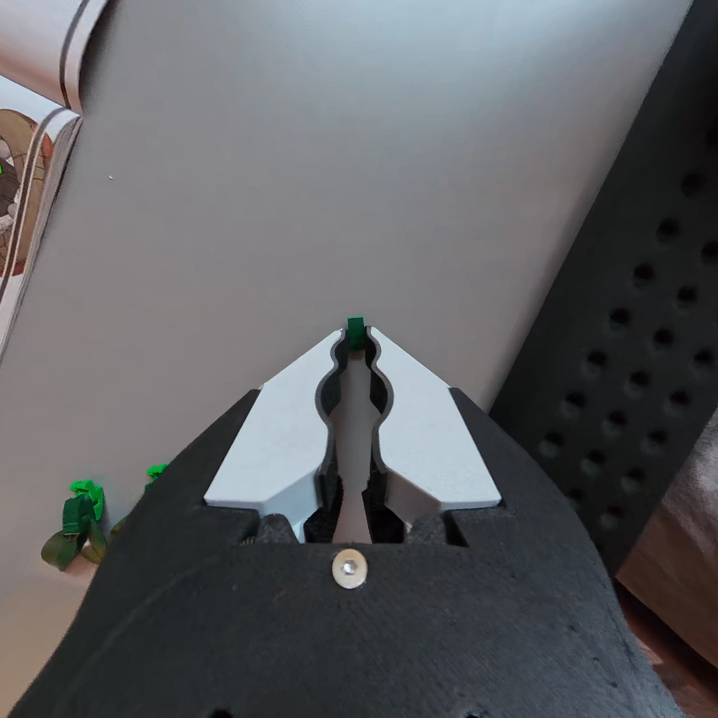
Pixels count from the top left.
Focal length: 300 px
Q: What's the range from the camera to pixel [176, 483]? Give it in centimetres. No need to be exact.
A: 7 cm
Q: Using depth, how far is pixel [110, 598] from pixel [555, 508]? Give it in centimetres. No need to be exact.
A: 8 cm
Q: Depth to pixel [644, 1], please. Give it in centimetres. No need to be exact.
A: 14 cm
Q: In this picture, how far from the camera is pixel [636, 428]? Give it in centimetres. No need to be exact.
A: 15 cm
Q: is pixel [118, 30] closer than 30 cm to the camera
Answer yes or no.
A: yes
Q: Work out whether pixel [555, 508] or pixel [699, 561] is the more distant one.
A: pixel [699, 561]
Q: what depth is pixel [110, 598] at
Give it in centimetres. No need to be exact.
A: 5 cm
